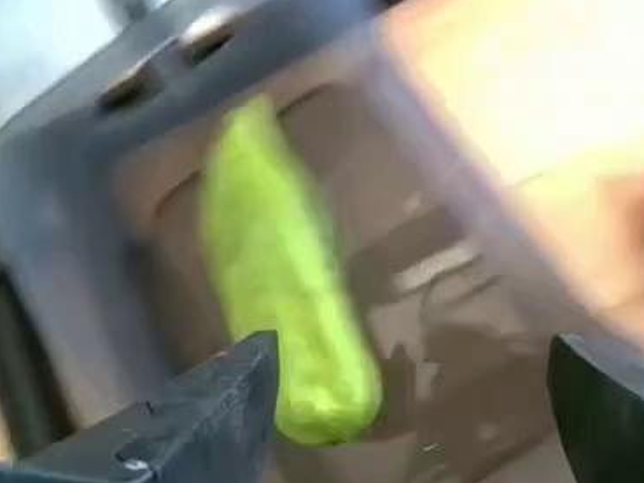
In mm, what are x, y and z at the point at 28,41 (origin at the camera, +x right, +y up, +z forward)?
(-653, 448, 1329)

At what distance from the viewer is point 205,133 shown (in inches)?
10.14

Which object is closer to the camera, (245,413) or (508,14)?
(245,413)

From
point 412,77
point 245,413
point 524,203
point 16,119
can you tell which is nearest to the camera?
point 245,413

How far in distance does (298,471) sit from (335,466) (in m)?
0.016

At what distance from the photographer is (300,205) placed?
203mm

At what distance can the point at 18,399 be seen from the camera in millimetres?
247

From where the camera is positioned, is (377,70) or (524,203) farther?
(377,70)

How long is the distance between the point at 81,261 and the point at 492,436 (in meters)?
0.173

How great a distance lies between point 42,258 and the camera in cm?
20.5

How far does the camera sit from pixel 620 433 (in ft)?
0.247

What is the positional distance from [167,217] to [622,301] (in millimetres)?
196

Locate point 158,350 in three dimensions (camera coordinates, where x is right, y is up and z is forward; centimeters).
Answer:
(-6.7, -4.6, 23.9)

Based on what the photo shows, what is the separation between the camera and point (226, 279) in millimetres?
207

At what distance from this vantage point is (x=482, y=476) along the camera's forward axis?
0.211 metres

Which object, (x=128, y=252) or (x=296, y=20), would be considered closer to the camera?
(x=296, y=20)

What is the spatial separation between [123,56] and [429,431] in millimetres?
177

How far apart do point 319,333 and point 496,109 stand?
0.125 metres

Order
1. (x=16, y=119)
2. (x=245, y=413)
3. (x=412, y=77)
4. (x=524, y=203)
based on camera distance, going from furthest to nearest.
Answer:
(x=412, y=77) → (x=524, y=203) → (x=16, y=119) → (x=245, y=413)

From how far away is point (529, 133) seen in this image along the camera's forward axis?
23.2 centimetres

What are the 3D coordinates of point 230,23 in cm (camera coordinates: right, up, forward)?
(-3.2, 7.7, 20.6)

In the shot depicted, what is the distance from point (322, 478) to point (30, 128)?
168mm

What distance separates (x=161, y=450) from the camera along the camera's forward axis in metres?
0.064
